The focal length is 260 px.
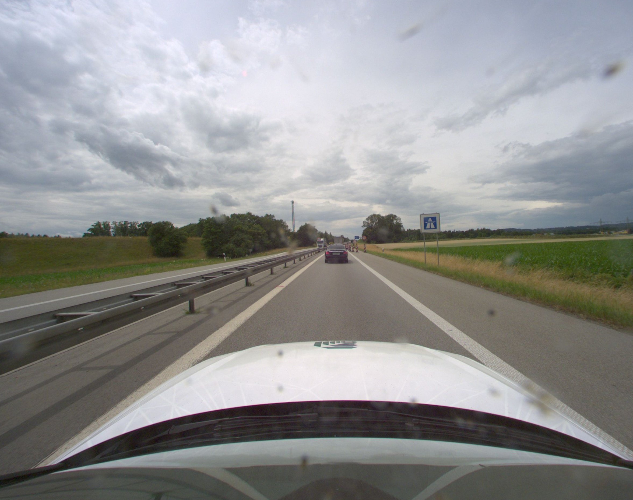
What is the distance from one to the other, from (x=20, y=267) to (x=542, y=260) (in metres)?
103

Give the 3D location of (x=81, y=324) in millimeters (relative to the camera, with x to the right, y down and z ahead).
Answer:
(-2763, 868, 3295)

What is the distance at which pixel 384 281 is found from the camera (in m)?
10.00

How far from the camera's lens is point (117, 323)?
3809 mm

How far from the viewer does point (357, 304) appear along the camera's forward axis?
6.31 m

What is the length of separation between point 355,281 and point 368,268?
4.91 m

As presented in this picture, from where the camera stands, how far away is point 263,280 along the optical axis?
11.3 m

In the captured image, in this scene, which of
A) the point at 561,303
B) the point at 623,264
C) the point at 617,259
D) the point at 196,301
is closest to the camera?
the point at 561,303

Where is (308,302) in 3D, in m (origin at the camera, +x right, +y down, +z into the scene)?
(-0.19, 1.31, 6.72)

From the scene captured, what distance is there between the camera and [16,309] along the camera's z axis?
7.72 meters

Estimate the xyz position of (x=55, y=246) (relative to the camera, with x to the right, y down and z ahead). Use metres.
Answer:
(-74.85, -1.12, 80.01)

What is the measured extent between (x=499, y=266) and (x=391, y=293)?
58.8 ft

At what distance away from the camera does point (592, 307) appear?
4.80 meters

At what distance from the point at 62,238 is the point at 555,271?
115 metres

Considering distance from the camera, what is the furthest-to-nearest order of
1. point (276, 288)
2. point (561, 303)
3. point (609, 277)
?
point (609, 277) > point (276, 288) > point (561, 303)

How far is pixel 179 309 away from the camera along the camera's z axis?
22.6ft

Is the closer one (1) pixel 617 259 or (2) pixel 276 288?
(2) pixel 276 288

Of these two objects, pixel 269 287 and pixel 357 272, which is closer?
pixel 269 287

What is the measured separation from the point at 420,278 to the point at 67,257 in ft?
323

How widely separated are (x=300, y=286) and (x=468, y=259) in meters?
24.3

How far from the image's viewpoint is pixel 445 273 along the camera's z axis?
37.0 ft

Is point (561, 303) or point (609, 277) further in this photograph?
point (609, 277)

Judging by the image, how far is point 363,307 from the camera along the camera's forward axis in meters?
6.07
